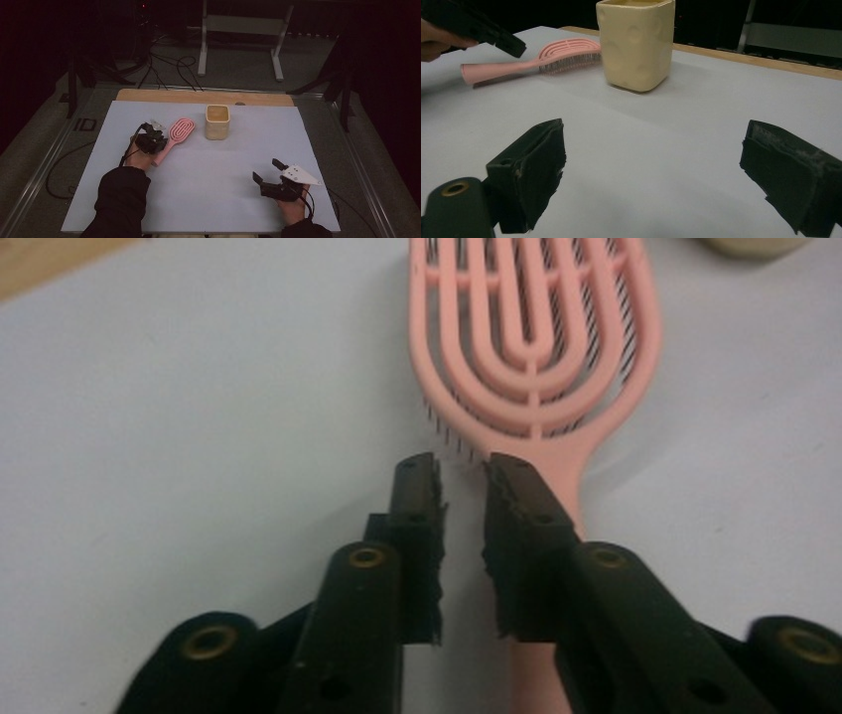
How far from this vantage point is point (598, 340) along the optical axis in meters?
0.128

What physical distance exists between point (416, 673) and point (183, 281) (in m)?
0.201

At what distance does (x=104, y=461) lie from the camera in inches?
6.55

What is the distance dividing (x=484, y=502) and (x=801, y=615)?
0.308 feet

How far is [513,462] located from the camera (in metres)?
0.098

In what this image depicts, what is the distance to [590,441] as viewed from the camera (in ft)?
0.331

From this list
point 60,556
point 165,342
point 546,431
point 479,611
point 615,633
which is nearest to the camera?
point 615,633

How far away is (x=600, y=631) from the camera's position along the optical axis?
6.0 cm

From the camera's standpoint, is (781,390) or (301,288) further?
(301,288)

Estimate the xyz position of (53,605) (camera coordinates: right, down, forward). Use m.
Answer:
(-0.125, 0.044, 0.145)

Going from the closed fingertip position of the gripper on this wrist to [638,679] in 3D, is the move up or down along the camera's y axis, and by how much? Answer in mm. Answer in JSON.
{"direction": "down", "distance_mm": 17}

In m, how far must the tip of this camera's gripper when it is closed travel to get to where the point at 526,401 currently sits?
0.035

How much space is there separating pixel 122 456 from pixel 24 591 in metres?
0.055

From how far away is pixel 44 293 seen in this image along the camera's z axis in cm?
20.9

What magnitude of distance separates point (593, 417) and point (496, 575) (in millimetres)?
65

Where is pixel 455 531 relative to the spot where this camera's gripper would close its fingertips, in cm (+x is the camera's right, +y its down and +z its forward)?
(0.2, 1.1, 2.7)

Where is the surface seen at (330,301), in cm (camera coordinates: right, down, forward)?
(-3.9, -7.6, 18.6)

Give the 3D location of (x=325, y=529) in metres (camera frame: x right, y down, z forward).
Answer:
(-0.032, 0.018, 0.146)

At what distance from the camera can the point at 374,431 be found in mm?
158

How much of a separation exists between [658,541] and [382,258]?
16.0 centimetres

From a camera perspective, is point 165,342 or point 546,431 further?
point 165,342

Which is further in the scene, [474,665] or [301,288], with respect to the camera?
[301,288]

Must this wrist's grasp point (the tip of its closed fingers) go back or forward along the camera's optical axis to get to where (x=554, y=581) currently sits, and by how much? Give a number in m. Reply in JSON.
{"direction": "back", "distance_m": 0.038}

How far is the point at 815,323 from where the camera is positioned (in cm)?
15.5

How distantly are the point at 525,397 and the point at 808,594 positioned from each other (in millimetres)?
98

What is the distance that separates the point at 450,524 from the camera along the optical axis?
0.464 feet

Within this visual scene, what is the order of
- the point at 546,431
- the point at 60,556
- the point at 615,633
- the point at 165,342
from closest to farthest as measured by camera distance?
the point at 615,633 → the point at 546,431 → the point at 60,556 → the point at 165,342
